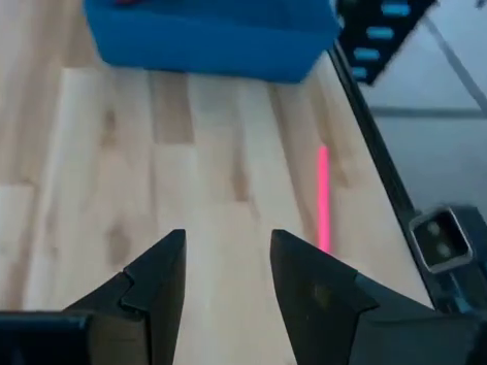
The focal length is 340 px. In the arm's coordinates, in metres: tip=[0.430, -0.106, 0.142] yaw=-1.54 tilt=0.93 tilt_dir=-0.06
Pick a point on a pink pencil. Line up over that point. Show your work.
Pink pencil: at (323, 155)
Where the gripper would land: (194, 331)
Error right in the picture ≈ 0.127 m
Error up in the picture ≈ 0.165 m
Picture right, in the arm's axes = (cos(yaw), sin(yaw)) = (cos(-1.54), sin(-1.54)) = (0.031, -1.000)
Picture up, in the arm's axes = (-sin(yaw), cos(yaw)) = (1.000, 0.031)
Move = error right * picture right + error up * picture up = 0.127 * (0.031, -1.000) + 0.165 * (1.000, 0.031) = (0.169, -0.122) m
New position = tip + move = (0.430, -0.106) + (0.169, -0.122) = (0.599, -0.228) m
Distance to move = sqrt(0.169^2 + (-0.122)^2) = 0.208 m
Lined up already (within 0.02 m)? 0.208 >= 0.02, so no
